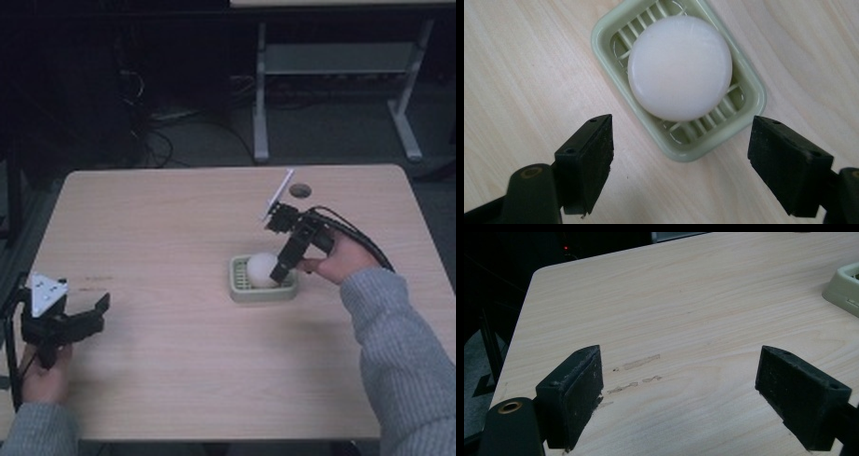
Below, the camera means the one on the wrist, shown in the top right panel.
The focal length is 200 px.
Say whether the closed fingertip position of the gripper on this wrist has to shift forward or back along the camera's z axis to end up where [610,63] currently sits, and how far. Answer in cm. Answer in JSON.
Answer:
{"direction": "forward", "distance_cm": 3.1}

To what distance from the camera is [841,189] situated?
0.189ft

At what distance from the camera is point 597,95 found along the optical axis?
17.9 centimetres

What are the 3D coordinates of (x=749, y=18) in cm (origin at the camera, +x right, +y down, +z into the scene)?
(7.2, -7.6, 16.3)

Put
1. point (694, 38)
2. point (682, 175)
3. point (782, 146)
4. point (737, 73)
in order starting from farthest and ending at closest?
point (682, 175)
point (737, 73)
point (694, 38)
point (782, 146)

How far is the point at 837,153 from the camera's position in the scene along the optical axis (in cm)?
16.6

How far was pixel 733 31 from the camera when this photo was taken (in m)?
0.165

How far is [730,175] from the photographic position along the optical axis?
0.175 m

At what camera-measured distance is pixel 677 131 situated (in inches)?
6.73

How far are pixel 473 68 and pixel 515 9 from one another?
6.7 cm

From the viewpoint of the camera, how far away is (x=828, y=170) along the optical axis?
0.063 m

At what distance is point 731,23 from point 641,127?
0.376ft

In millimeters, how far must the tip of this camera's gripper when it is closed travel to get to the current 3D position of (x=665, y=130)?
43

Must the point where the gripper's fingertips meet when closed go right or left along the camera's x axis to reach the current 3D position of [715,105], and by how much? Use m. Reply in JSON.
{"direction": "right", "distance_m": 0.024}

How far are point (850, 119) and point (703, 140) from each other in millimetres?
125

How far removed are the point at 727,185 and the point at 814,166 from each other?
0.402 ft

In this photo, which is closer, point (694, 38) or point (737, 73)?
point (694, 38)

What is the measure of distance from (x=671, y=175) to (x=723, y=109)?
73 mm

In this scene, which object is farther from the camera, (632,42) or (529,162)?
(529,162)

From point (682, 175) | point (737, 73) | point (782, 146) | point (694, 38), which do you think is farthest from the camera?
point (682, 175)

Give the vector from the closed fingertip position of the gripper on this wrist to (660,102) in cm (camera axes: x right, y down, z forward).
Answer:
(-0.9, -1.2, 1.2)

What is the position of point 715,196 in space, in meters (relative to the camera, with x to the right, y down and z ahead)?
(0.047, 0.074, 0.177)

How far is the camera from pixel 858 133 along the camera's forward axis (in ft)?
0.538

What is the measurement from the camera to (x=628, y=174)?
0.182 m

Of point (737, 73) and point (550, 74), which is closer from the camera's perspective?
point (737, 73)

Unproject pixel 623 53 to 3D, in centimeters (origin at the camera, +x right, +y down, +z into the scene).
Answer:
(-3.0, -4.6, 16.1)

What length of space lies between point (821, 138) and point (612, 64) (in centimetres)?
17.8
